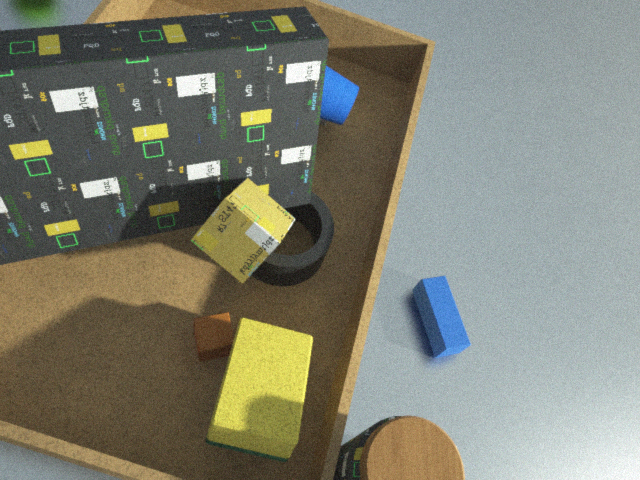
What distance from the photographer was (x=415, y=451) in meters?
0.381

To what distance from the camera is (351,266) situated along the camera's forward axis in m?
0.600

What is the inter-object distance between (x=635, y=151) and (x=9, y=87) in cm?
81.0

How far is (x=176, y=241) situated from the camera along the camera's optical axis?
0.574 meters

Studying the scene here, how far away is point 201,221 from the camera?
1.715ft

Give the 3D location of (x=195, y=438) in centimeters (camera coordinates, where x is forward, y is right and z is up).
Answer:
(48.3, -11.4, -18.1)

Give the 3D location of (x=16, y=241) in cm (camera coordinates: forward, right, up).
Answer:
(45.9, -26.3, -0.1)

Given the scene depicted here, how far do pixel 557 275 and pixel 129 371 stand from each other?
0.504m

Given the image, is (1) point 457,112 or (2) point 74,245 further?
(1) point 457,112

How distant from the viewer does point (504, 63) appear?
0.833m

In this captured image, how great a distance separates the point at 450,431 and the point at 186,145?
37.7cm

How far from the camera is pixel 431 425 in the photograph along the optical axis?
0.392 meters

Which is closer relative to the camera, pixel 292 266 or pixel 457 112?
pixel 292 266

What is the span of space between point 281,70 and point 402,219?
0.925 feet

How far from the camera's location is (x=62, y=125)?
0.394 metres

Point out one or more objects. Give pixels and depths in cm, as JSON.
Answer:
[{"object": "box", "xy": [243, 230], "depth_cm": 45.7}, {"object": "block", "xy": [213, 336], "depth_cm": 49.7}]

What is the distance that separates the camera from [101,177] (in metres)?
0.441

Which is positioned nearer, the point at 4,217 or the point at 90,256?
the point at 4,217
